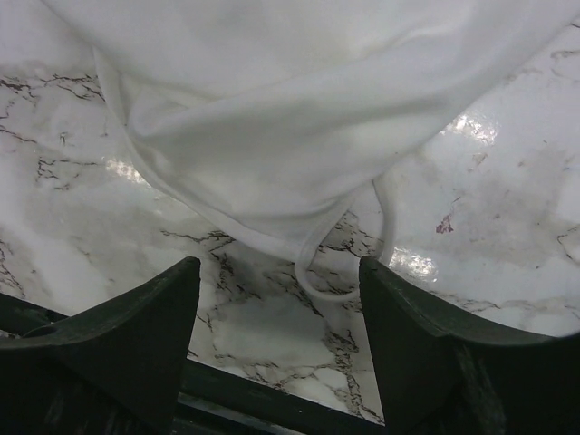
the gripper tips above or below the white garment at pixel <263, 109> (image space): Below.
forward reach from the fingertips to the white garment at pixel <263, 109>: 2.9 cm.
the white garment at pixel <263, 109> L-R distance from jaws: 0.4 cm left.
